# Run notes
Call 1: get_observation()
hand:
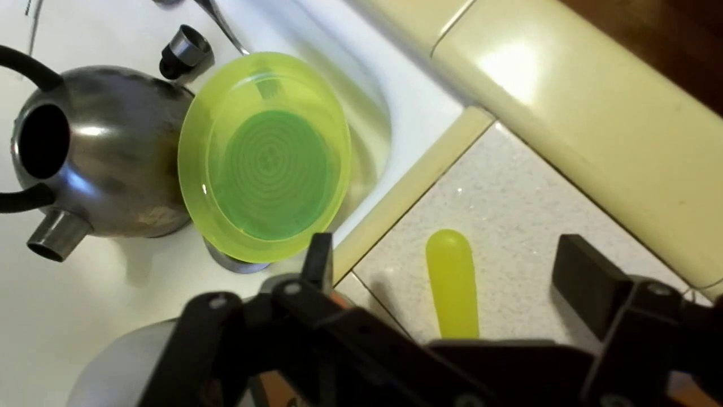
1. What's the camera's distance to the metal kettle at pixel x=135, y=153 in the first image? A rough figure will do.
41cm.
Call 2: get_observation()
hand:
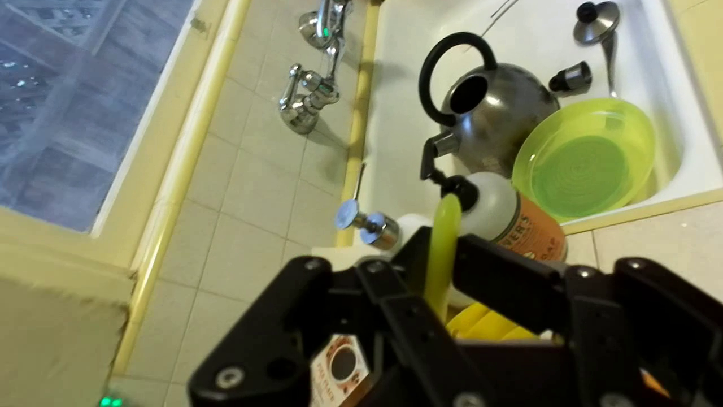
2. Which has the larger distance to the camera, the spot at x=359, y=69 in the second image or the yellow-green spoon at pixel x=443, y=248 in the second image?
The spot at x=359, y=69 in the second image.
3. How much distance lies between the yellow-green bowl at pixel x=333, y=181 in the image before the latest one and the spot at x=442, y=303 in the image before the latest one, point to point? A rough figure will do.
18cm.
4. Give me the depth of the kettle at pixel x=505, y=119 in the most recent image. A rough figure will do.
65cm.
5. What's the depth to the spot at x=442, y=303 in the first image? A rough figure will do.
20cm.
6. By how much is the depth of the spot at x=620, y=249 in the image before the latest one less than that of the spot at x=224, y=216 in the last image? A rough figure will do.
39cm.
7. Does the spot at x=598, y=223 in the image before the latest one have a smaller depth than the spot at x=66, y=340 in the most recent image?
Yes.
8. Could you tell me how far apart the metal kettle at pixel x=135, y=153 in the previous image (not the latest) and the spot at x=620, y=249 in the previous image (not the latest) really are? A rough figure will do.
41cm.
